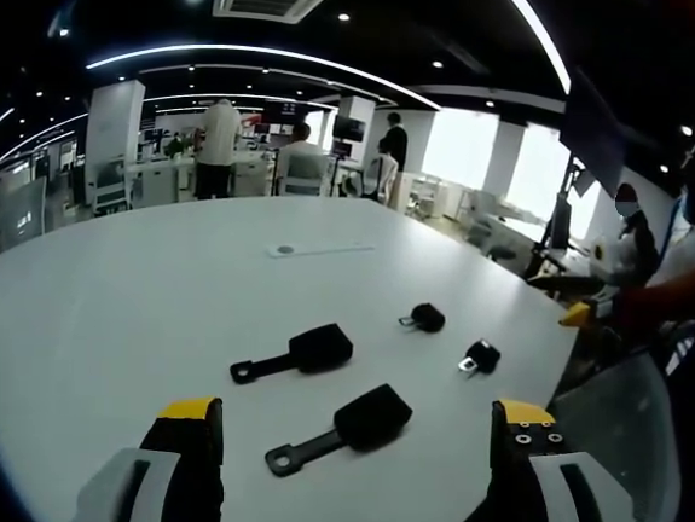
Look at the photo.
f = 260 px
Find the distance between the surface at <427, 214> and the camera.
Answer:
Around 4280 millimetres.
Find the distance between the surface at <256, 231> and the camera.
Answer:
Around 670 millimetres.
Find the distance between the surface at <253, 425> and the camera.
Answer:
Around 208 millimetres.
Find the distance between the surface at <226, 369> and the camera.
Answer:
Around 266 millimetres.
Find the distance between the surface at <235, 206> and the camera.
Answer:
Around 860 millimetres.
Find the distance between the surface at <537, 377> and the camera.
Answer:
Around 315 millimetres.
